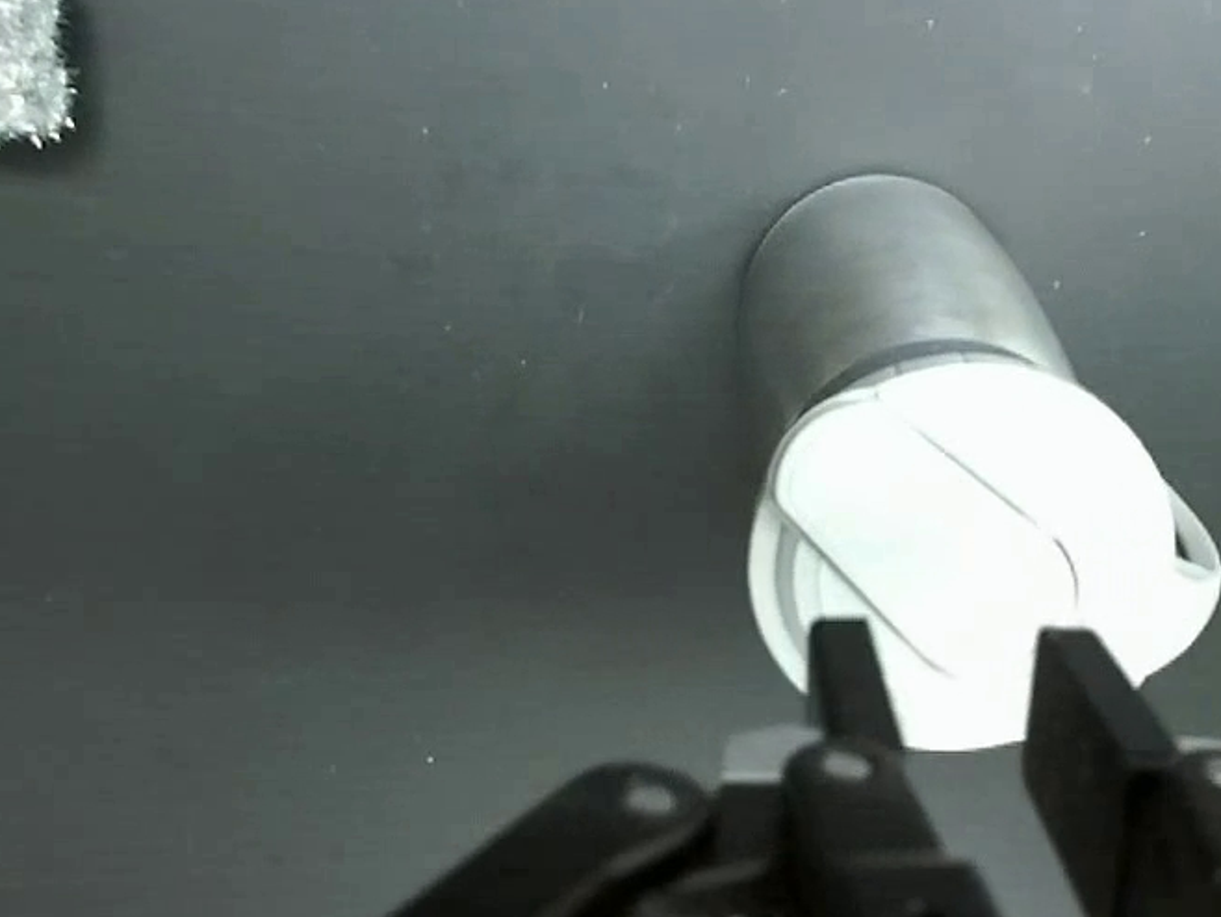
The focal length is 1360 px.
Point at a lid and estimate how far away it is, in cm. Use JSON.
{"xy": [975, 522], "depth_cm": 26.9}
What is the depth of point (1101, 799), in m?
0.142
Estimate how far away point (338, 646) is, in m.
0.567
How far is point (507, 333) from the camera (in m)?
0.509
